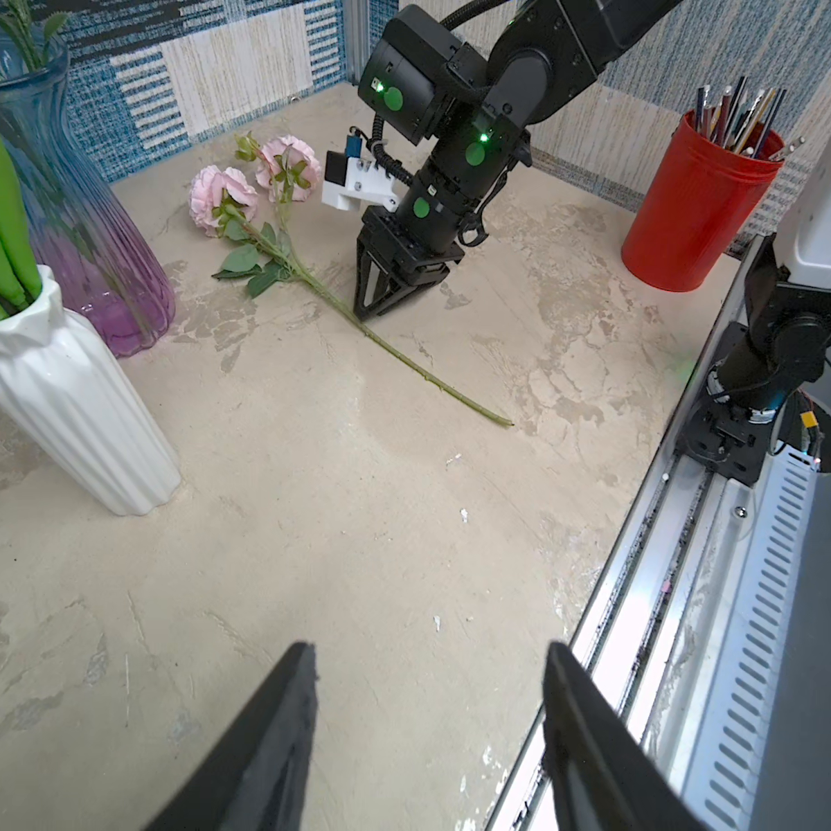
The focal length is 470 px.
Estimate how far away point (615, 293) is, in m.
0.557
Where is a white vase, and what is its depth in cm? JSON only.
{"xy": [50, 373], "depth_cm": 24.3}
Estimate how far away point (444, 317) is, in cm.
51.1
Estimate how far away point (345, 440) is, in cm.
41.1
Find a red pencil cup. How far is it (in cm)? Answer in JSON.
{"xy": [706, 188], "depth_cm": 47.7}
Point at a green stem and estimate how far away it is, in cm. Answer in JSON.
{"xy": [277, 252], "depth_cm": 52.1}
